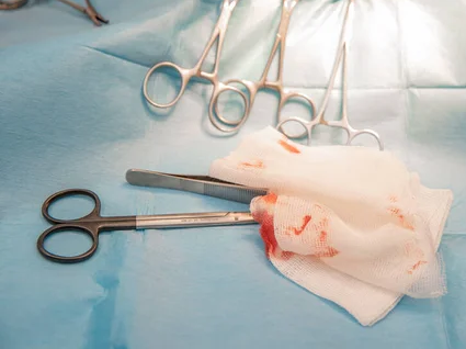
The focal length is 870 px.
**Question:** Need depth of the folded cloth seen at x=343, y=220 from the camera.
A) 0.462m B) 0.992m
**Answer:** A

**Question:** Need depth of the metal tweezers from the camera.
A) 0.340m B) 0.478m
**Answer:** B

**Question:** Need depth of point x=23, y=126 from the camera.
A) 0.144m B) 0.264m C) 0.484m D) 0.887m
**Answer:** C

